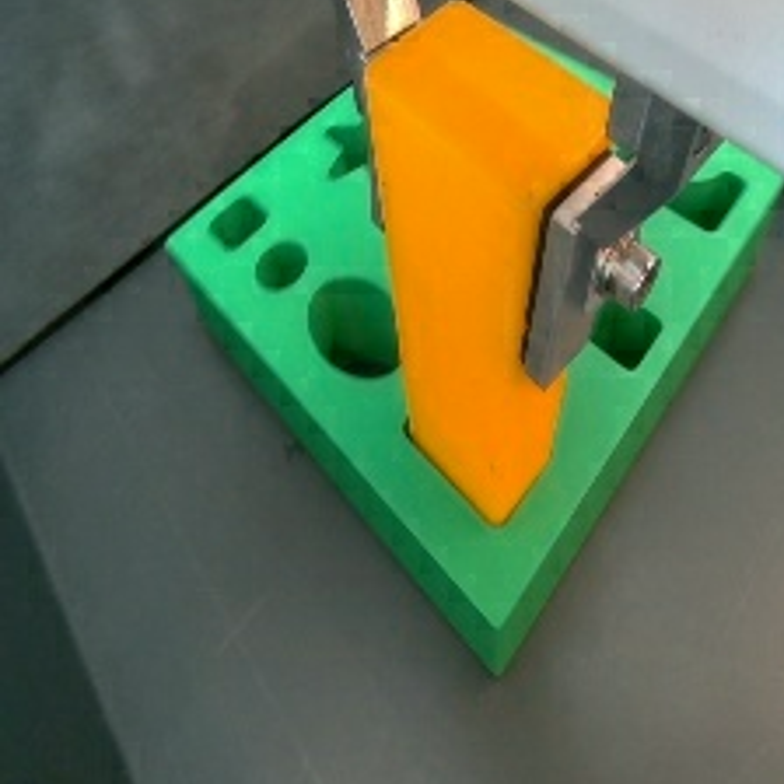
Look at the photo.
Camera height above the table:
233 mm.
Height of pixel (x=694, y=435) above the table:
0 mm.
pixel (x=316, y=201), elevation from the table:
48 mm.
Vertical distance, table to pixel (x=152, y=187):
22 mm.
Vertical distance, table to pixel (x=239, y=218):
40 mm.
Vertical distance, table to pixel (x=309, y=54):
27 mm.
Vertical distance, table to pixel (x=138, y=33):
71 mm.
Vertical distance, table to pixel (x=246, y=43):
46 mm.
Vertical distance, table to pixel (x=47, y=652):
16 mm.
